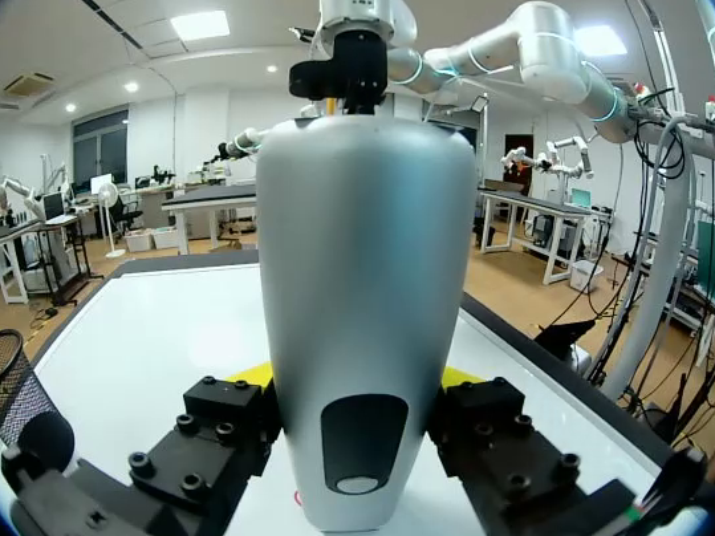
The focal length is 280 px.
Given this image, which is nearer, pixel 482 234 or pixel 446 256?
pixel 446 256

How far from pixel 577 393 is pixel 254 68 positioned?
4.68m

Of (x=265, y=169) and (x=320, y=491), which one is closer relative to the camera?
(x=265, y=169)

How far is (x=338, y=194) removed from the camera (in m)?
0.06

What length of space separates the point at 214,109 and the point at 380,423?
17.467 feet

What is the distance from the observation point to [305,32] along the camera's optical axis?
40.95 inches

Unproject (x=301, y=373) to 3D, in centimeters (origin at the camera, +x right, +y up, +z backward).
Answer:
(-1.5, -2.8, -7.1)

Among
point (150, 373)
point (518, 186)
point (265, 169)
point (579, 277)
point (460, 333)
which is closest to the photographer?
point (265, 169)

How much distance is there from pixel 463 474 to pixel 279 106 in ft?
17.65

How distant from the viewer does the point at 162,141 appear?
12.787ft

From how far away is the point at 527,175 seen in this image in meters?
5.10

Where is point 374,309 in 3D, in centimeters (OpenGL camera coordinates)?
(0.4, -0.9, -6.3)

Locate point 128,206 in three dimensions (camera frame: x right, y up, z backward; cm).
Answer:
(-397.2, 104.1, -356.4)

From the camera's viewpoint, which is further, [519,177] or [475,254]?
[519,177]

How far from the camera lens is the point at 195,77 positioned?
10.129 feet

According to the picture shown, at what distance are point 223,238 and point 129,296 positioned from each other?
3.37 meters

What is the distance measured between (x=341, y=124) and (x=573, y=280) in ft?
10.29

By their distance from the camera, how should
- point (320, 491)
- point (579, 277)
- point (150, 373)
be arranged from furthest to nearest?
point (579, 277)
point (150, 373)
point (320, 491)

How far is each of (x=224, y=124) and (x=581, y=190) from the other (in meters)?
5.87

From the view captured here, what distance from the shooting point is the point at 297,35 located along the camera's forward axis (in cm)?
104.4

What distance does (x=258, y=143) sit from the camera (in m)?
1.46

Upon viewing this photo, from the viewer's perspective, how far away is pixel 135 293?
1.183ft

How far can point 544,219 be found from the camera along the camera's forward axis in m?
3.10
